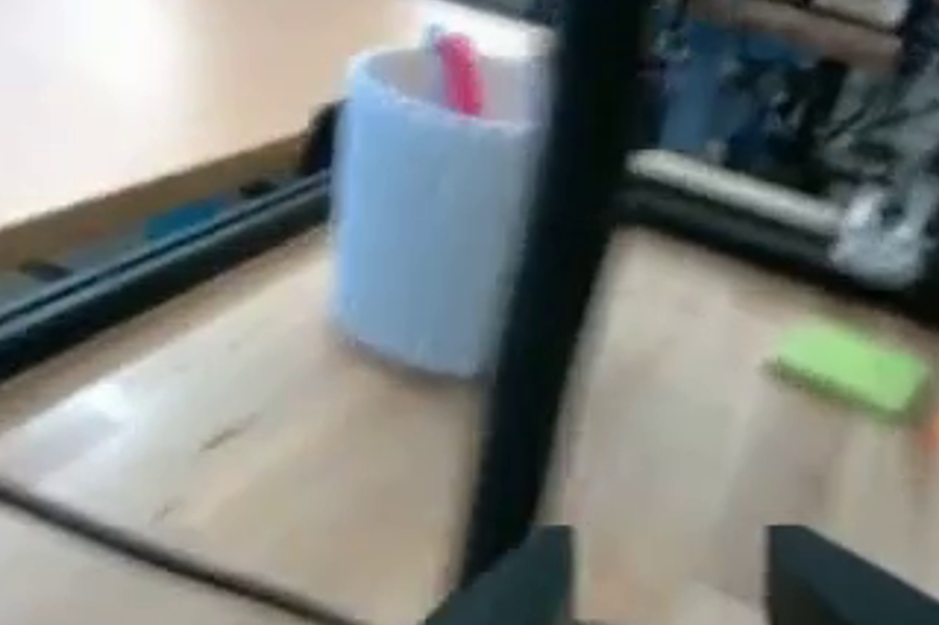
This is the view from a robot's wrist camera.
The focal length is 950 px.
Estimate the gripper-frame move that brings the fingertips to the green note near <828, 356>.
Right by 116 millimeters; down by 98 millimeters; forward by 402 millimeters
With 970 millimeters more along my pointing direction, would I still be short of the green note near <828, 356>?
No
